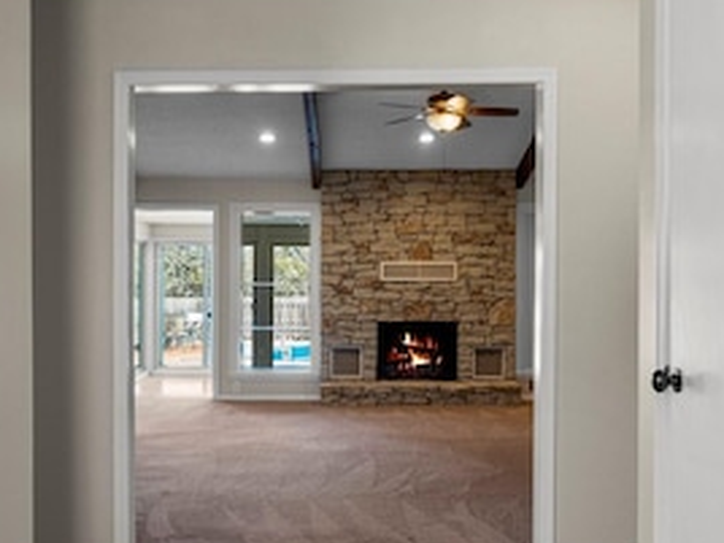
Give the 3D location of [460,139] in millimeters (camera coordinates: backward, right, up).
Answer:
(-8573, 1004, 1346)

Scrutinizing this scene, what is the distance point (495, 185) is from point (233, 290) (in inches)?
124

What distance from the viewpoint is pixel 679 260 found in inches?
87.5

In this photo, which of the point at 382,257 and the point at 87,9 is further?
the point at 382,257

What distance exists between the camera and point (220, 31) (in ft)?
12.2

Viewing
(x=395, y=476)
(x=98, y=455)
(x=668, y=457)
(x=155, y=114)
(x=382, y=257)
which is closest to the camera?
(x=668, y=457)

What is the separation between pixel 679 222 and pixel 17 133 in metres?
1.84

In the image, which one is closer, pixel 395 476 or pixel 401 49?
pixel 401 49

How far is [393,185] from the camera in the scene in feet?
30.6

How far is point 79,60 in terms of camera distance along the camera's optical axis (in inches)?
144

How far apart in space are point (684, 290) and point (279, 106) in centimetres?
586

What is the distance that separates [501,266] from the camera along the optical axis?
9379 millimetres

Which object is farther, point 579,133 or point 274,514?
point 274,514

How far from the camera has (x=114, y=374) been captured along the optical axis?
361 centimetres

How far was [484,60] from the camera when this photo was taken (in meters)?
3.72

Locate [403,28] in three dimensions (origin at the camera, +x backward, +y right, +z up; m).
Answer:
(-3.73, 0.18, 1.08)

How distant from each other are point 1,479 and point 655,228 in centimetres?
193

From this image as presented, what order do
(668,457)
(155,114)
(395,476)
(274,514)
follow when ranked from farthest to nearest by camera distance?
(155,114) > (395,476) > (274,514) > (668,457)

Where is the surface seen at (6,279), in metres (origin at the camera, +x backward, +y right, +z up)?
(-2.25, -0.97, -0.02)

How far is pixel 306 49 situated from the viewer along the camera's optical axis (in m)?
3.73

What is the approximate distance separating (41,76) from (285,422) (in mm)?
4653

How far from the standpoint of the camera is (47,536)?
3.56 metres

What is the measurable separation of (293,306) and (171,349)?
2.93 m
